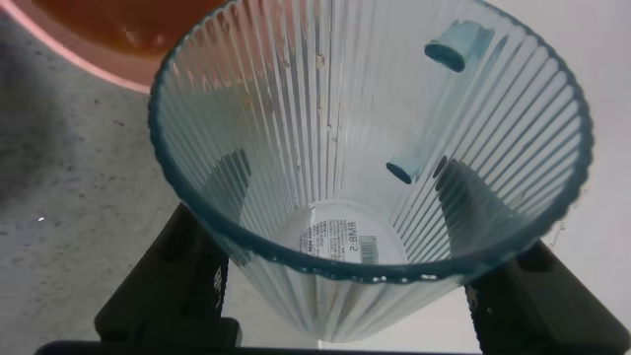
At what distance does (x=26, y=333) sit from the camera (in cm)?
21.4

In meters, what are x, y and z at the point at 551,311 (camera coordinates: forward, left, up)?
(0.068, -0.051, -0.028)

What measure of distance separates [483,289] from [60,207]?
23.6 centimetres

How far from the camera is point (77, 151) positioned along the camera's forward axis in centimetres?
19.6

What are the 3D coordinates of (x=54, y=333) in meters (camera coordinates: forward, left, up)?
(0.228, 0.186, -0.110)

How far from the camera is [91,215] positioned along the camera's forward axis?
21.7cm

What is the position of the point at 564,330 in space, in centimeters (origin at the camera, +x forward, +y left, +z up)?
(6.4, -5.1, -3.0)

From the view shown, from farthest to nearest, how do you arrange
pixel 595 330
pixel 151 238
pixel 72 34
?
pixel 151 238 → pixel 72 34 → pixel 595 330

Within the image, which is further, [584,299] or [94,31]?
[94,31]

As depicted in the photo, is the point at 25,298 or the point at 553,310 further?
the point at 25,298

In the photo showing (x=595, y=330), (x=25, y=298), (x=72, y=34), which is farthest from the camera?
(x=25, y=298)

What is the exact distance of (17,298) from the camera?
0.20m

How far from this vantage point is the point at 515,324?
7.3cm

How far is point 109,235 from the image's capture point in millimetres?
232

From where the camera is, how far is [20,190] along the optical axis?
7.17 inches

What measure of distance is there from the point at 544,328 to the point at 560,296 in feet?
0.04

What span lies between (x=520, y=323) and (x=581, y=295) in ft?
0.05

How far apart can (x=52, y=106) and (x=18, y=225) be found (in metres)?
0.07

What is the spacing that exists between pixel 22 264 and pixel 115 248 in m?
0.05

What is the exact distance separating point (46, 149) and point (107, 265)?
0.328 feet

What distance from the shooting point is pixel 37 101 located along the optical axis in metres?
0.17

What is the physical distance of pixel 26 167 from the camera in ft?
0.59

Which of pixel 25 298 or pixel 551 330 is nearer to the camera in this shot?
pixel 551 330
